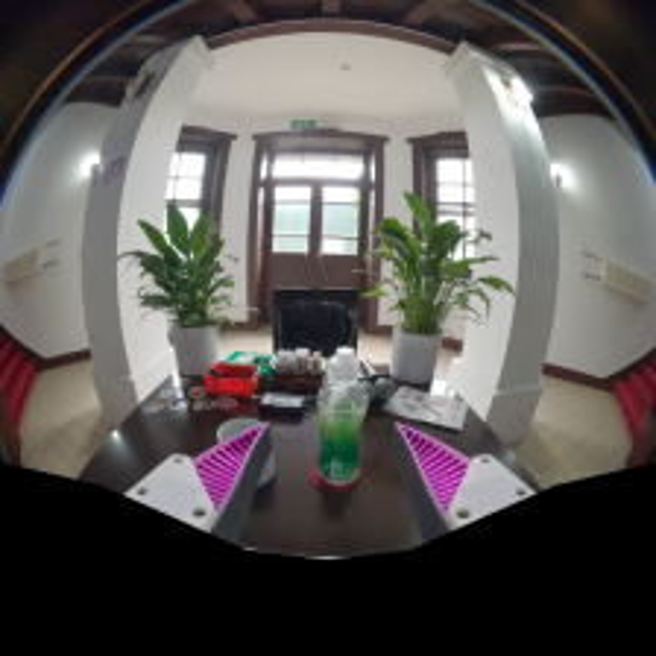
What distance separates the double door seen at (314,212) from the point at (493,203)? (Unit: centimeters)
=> 276.3 cm
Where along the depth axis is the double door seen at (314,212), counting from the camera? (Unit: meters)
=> 3.420 m
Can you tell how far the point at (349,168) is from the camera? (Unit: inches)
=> 127.3 in
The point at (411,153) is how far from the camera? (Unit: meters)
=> 2.811 m
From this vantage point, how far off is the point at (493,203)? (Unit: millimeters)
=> 1085 mm
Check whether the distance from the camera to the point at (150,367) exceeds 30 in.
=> yes
